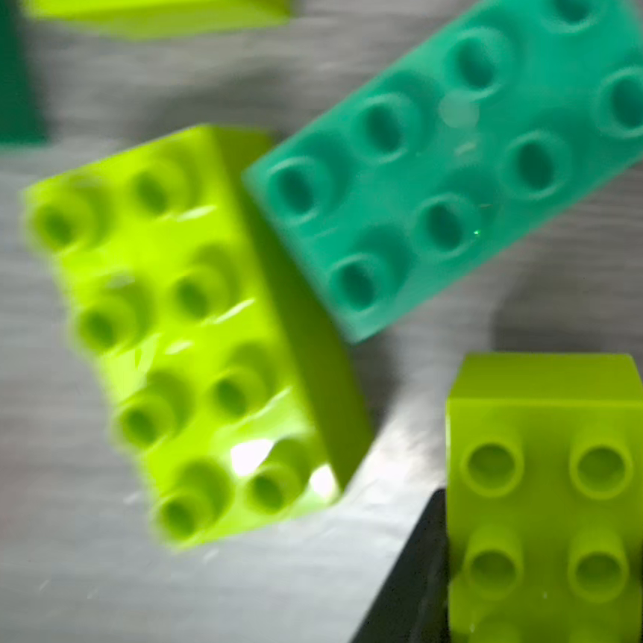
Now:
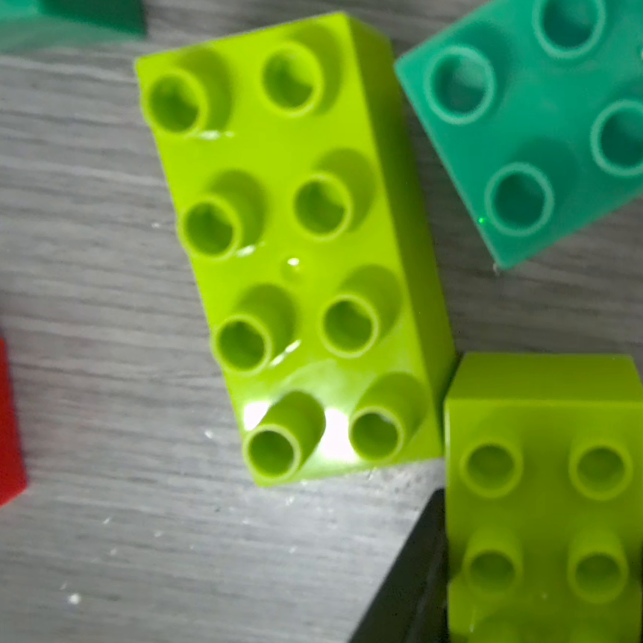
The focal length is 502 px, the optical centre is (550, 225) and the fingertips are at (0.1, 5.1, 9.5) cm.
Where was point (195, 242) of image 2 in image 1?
[86, 341]
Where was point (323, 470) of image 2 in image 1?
[230, 528]
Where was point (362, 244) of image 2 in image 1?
[238, 324]
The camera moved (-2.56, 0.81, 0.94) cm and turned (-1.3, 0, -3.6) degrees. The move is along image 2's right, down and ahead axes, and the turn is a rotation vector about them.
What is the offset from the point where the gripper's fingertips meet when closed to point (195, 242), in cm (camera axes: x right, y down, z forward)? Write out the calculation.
Same point in image 1: (86, 341)
Lens distortion: small
With the camera's turn undone = (86, 341) rotated by (1.3, 0, 3.6) degrees = (82, 300)
Shift in x = 82 − 195 = -113 px
Pixels from centre = 82 − 550 = -468 px
Depth = (focal length × move right − pixels from centre × move ahead) ÷ shift = (502 × (-2.56) − (-468) × 0.94) ÷ (-113) = (-1285.12 − (-439.92)) ÷ (-113) = -845.2 ÷ (-113) = 7.5 cm
Right of the camera = (x − centre x) × depth ÷ focal length = (195 − 550) × 7.5 ÷ 502 = -5.3 cm
Down from the camera = (y − centre y) × depth ÷ focal length = (242 − 225) × 7.5 ÷ 502 = 0.3 cm
Offset = (right, down, depth) − fingertips = (-5.3, 0.3, 7.5) − (0.1, 5.1, 9.5) = (-5.4, -4.8, -2.0) cm
Between the fingers? no
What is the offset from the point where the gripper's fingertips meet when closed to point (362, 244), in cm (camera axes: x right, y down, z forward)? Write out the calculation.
Same point in image 1: (238, 324)
Lens distortion: small
With the camera's turn undone = (238, 324) rotated by (1.3, 0, 3.6) degrees = (234, 293)
Shift in x = 234 − 362 = -128 px
Pixels from centre = 234 − 550 = -316 px
Depth = (focal length × move right − pixels from centre × move ahead) ÷ shift = (502 × (-2.56) − (-316) × 0.94) ÷ (-128) = (-1285.12 − (-297.04)) ÷ (-128) = -988.08 ÷ (-128) = 7.7 cm
Right of the camera = (x − centre x) × depth ÷ focal length = (362 − 550) × 7.7 ÷ 502 = -2.9 cm
Down from the camera = (y − centre y) × depth ÷ focal length = (244 − 225) × 7.7 ÷ 502 = 0.3 cm
Offset = (right, down, depth) − fingertips = (-2.9, 0.3, 7.7) − (0.1, 5.1, 9.5) = (-3.0, -4.8, -1.8) cm
Between the fingers? no
